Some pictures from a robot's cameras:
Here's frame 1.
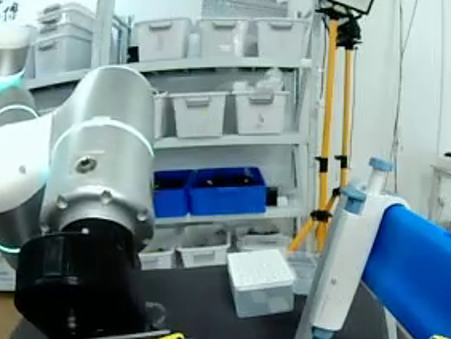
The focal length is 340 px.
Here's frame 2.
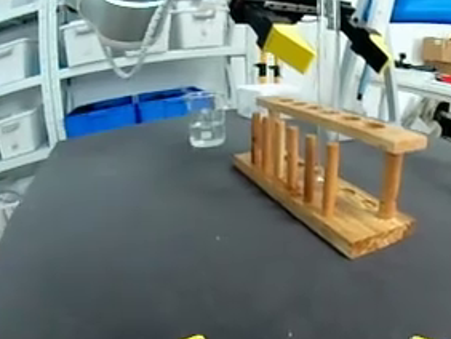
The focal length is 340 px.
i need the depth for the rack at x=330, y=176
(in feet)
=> About 0.8 feet.
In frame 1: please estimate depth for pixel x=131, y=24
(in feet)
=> About 7.0 feet.
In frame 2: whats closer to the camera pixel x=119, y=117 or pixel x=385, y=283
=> Pixel x=385, y=283.
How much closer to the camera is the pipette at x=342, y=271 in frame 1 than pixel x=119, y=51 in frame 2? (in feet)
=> 5.0 feet.
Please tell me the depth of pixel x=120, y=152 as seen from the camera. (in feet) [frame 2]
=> About 1.9 feet.
